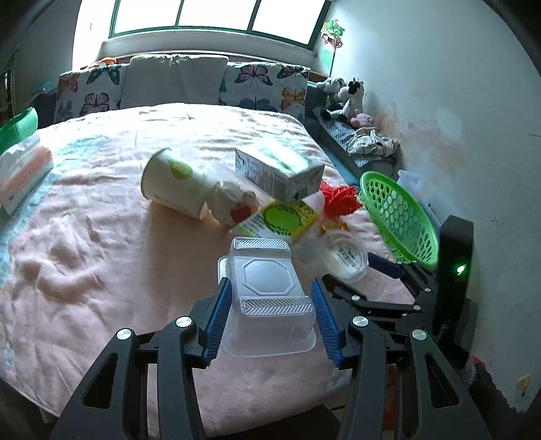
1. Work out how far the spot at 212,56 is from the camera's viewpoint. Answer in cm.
About 82.0 centimetres.
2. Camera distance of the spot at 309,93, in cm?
About 119.9 centimetres.
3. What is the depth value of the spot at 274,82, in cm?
About 100.9 centimetres.
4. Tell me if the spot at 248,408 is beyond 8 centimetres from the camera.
Yes.
